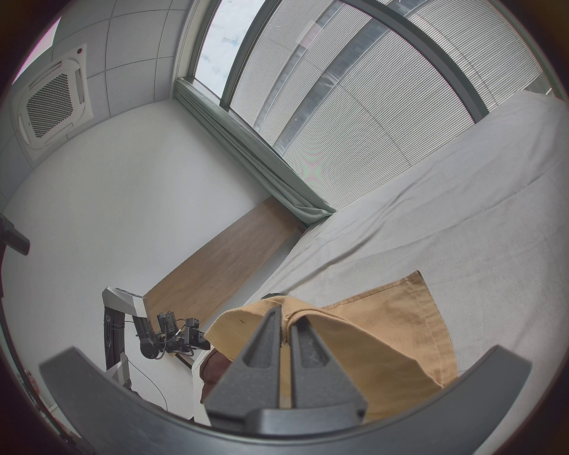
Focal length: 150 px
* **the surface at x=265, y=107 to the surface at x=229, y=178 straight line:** 72.3 cm
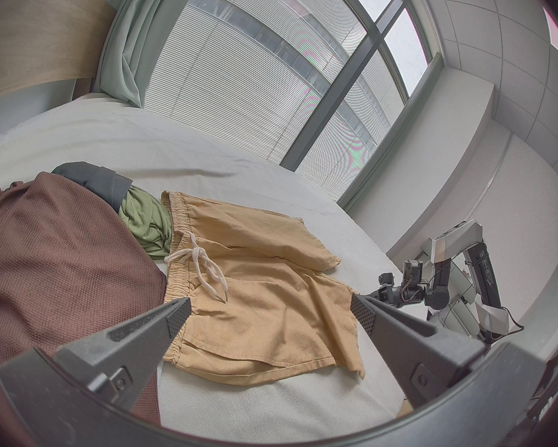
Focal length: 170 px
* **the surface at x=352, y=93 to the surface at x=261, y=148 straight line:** 99.0 cm
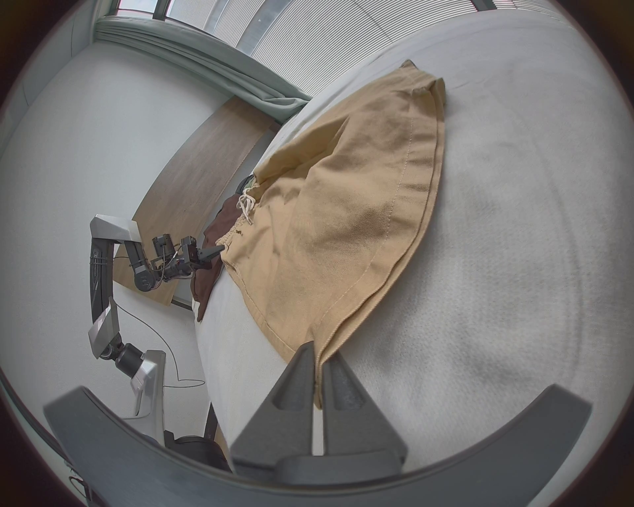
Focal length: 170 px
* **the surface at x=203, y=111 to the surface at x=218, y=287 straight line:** 127.7 cm
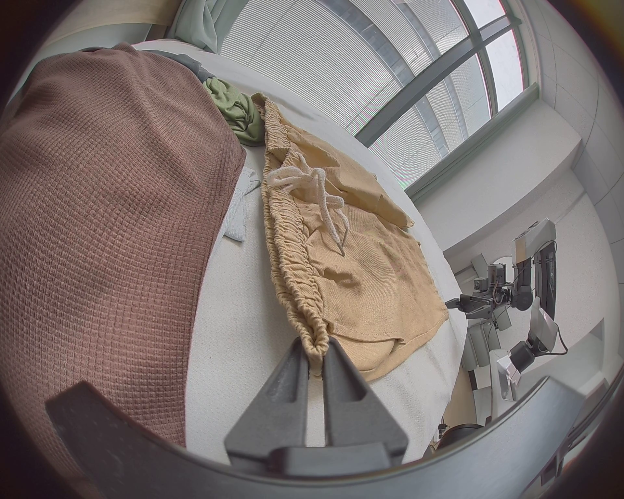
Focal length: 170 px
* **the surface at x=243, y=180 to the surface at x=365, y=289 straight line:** 15.5 cm
